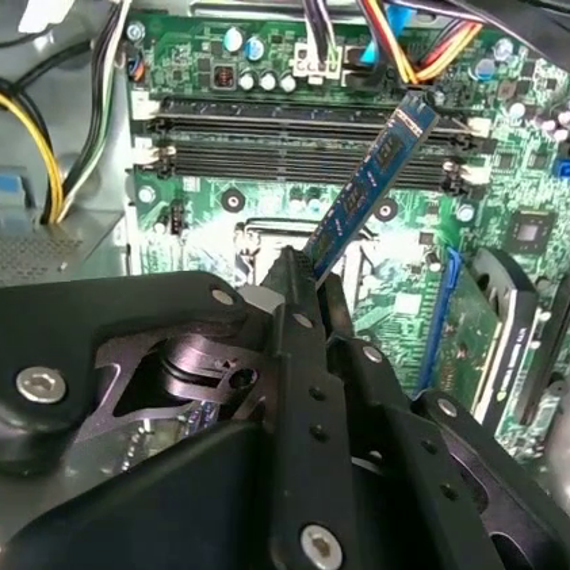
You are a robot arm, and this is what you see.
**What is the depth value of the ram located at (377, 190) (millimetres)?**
150 millimeters

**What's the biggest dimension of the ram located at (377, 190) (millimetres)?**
55 millimeters

